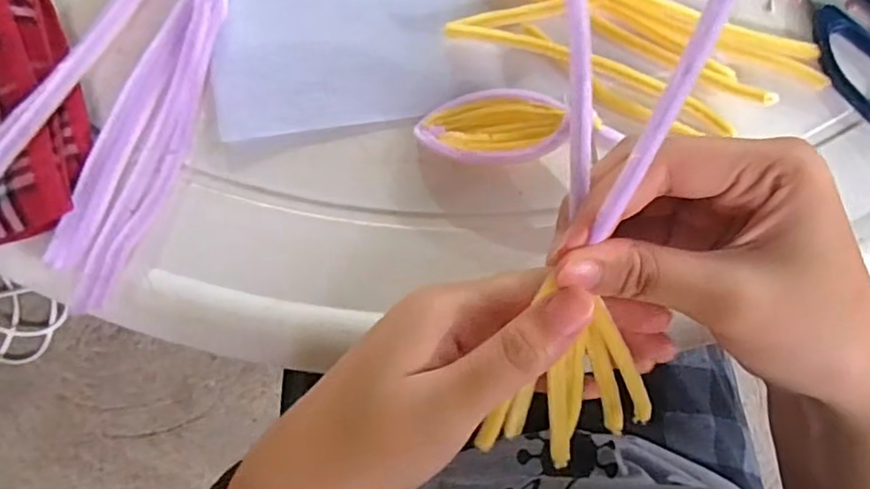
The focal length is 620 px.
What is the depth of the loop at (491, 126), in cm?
28.0
